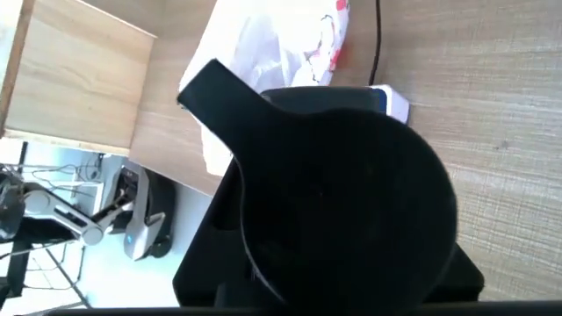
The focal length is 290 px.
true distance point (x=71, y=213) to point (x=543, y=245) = 1900 mm
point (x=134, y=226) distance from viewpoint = 1723 mm
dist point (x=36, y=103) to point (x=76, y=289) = 2674 mm
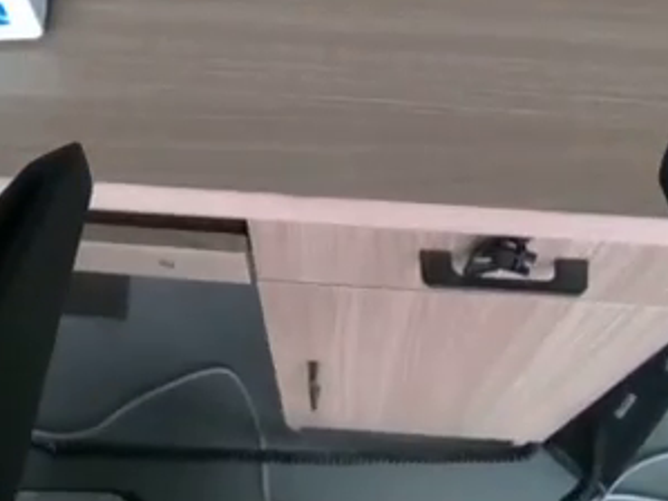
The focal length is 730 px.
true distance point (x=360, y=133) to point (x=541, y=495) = 814 mm
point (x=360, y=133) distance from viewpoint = 411 mm
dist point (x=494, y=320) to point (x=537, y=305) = 47 mm
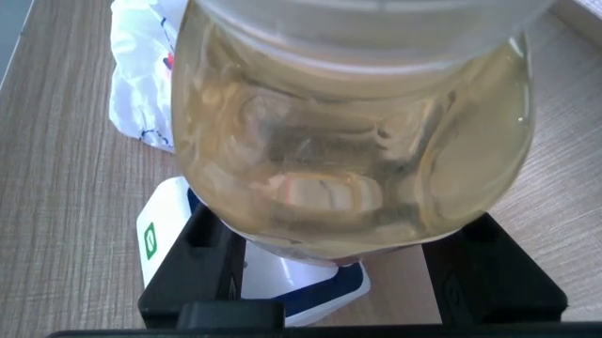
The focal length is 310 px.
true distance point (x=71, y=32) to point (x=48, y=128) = 108 mm
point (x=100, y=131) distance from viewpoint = 218 mm
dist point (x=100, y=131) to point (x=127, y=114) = 22 mm
